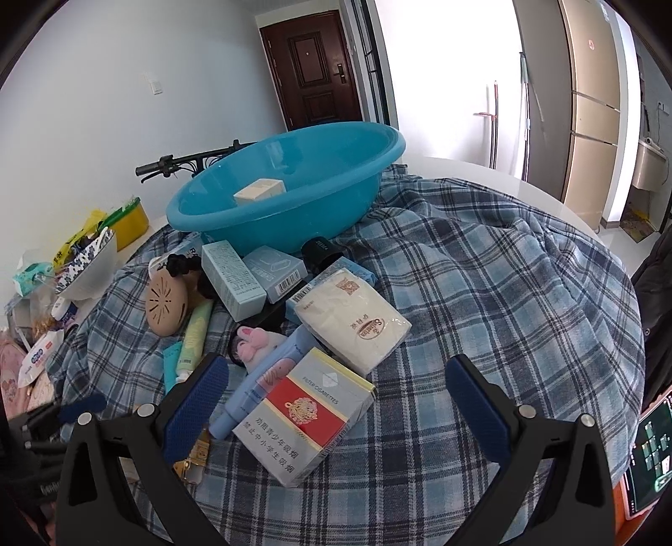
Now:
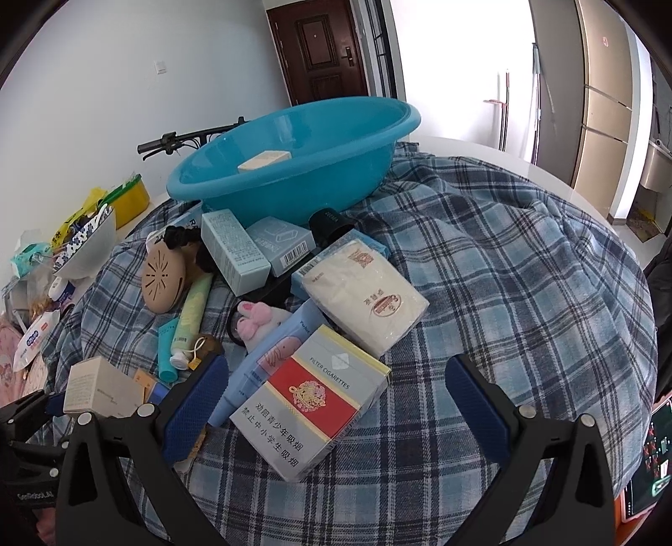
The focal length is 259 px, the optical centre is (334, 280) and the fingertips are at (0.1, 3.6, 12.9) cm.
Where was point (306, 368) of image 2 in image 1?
[299, 386]
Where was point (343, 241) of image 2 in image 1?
[333, 269]
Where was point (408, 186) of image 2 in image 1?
[394, 212]
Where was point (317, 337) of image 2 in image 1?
[309, 358]
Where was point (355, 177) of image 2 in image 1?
[344, 206]
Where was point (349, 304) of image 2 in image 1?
[337, 329]
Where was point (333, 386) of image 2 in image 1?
[323, 401]
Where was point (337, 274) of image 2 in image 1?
[325, 301]
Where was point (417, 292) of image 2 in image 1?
[400, 314]
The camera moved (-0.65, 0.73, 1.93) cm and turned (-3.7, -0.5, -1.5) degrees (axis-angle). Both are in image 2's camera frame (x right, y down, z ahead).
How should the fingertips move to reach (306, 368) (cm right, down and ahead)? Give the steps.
Same point in image 1: (299, 386)
Lens distortion: small
Corrected for the turn = (299, 386) rotated by (3.7, 0.5, 1.5) degrees = (300, 366)
Shift in x = 300 - 306 = -6 px, too small to triangulate
Depth ≈ 14.8 cm
Right of the camera ≈ -1.7 cm
Down from the camera ≈ 5.3 cm
Offset = (right, down, depth) - fingertips = (-1.7, 5.3, 14.8) - (0.1, 3.6, 12.9) = (-1.8, 1.7, 1.9) cm
If I closed now, would that point be between the fingertips? no
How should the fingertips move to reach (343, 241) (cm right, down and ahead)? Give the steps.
Same point in image 1: (333, 269)
Lens distortion: too large to triangulate
Depth ≈ 22.6 cm
Right of the camera = (x - centre x) * depth / focal length = (343 - 334) * 22.6 / 259 = 0.8 cm
Down from the camera = (y - centre y) * depth / focal length = (241 - 280) * 22.6 / 259 = -3.4 cm
Offset = (right, down, depth) - fingertips = (0.8, -3.4, 22.6) - (0.1, 3.6, 12.9) = (0.7, -7.0, 9.7) cm
If I closed now, would that point be between the fingertips? no
